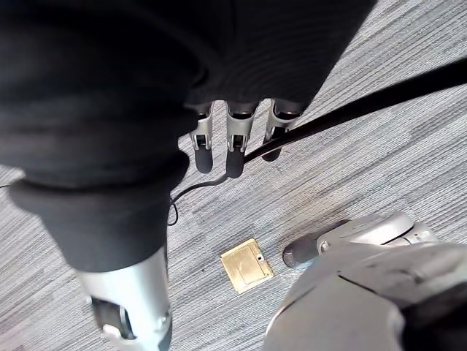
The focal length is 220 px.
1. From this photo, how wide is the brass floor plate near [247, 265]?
11.1 cm
